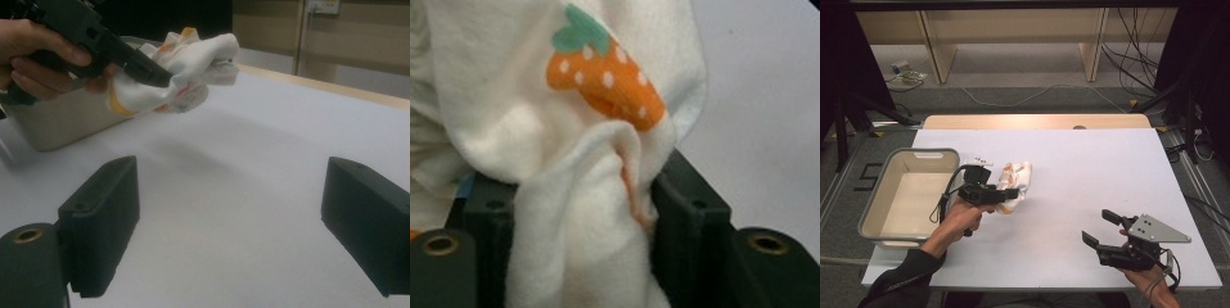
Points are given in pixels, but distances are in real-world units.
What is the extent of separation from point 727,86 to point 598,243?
0.288 meters

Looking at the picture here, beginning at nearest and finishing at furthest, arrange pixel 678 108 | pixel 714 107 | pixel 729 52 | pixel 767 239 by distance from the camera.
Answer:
pixel 767 239 → pixel 678 108 → pixel 714 107 → pixel 729 52

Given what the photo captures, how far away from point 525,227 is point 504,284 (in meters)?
0.011

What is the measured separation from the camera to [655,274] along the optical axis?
0.089m

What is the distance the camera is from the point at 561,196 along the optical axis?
0.259 feet

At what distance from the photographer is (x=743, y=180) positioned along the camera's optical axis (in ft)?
1.001

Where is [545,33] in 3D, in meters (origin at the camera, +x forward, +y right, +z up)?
(0.081, -0.013, 0.023)

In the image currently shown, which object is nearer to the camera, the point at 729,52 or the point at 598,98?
the point at 598,98

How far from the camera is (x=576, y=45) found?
82 mm

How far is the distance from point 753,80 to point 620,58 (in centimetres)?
30.8

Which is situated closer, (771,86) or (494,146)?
(494,146)

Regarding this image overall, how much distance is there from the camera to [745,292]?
0.227 ft

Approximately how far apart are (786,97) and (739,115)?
2.65 inches

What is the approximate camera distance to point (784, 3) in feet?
1.534

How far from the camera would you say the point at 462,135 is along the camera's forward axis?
8.1cm

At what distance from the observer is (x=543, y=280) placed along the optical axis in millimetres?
77

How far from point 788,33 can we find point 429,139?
1.368 feet

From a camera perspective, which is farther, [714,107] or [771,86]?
[771,86]

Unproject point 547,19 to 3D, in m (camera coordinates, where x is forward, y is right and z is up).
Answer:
(0.080, -0.013, 0.025)

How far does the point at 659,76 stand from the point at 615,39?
1.3 centimetres

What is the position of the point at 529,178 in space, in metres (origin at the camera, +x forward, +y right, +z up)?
(0.081, -0.016, -0.005)

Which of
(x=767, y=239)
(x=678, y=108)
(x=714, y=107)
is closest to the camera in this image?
(x=767, y=239)

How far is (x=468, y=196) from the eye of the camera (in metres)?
0.078
